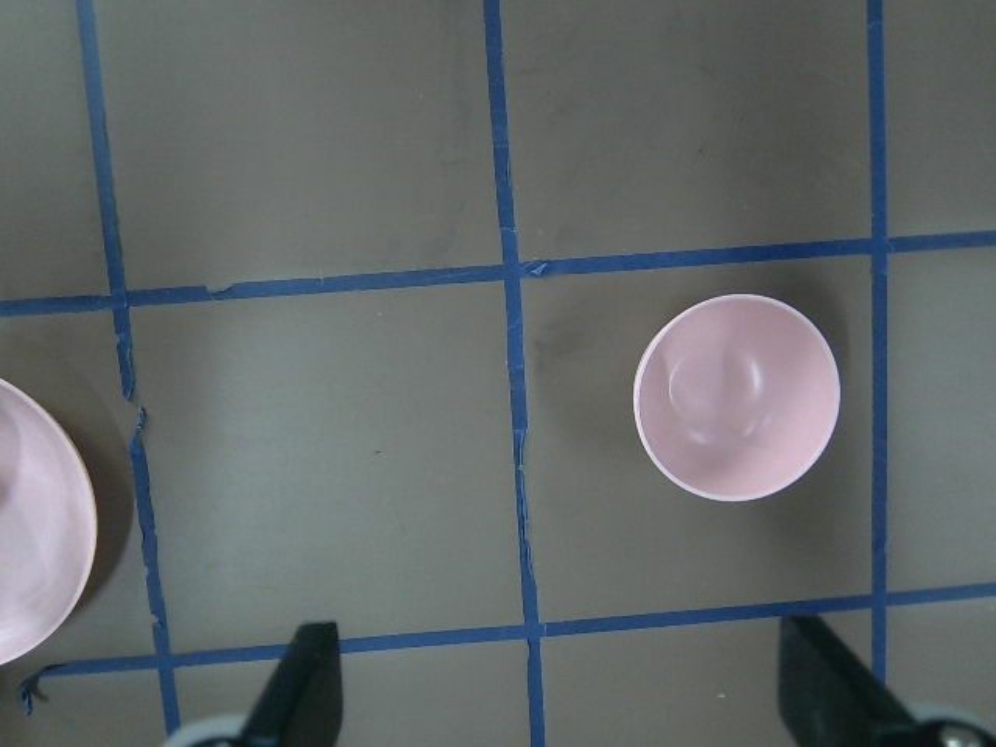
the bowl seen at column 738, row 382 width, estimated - 116 mm
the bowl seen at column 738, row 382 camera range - 460 mm
